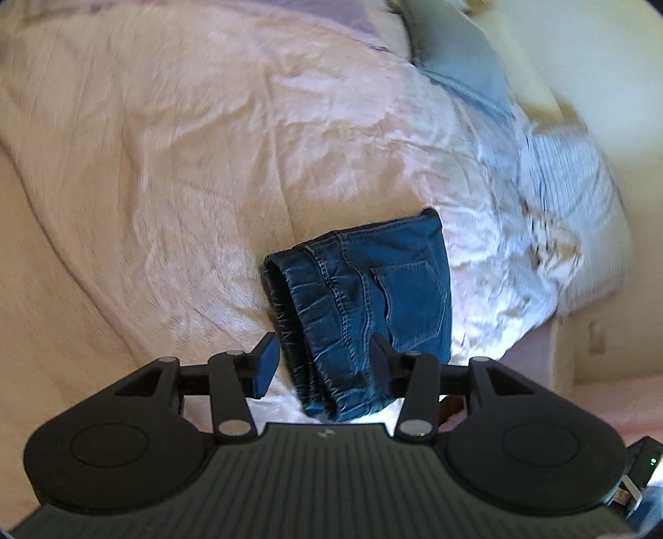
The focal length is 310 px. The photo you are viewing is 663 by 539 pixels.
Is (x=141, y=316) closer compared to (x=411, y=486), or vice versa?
(x=411, y=486)

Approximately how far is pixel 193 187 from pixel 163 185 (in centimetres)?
3.5

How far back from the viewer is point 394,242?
16.67 inches

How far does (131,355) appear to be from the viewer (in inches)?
9.45

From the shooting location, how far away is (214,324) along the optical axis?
0.294 metres

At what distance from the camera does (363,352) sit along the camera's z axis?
13.73 inches

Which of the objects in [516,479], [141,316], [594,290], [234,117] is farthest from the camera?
[594,290]

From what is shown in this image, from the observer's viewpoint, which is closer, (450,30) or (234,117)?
(234,117)

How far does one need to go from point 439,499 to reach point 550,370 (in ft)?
4.145

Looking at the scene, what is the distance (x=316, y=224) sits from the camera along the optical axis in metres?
0.412

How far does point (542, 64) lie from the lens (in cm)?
94.8

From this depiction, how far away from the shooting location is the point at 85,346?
8.48 inches

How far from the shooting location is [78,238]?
229 millimetres

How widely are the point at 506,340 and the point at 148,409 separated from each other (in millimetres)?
763

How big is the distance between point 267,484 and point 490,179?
911mm

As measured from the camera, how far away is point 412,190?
54.6 centimetres

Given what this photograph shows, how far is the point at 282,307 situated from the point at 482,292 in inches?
18.62

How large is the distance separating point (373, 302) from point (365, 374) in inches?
3.42

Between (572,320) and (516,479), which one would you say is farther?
(572,320)

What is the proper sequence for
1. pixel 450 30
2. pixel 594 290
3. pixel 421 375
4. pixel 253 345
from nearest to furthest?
pixel 421 375, pixel 253 345, pixel 450 30, pixel 594 290

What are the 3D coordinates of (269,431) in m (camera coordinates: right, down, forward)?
(-0.013, 0.035, 0.060)

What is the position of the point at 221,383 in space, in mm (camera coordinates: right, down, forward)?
(-30, 32, 80)

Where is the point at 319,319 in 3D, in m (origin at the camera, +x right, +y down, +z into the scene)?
(-0.011, 0.052, 0.327)
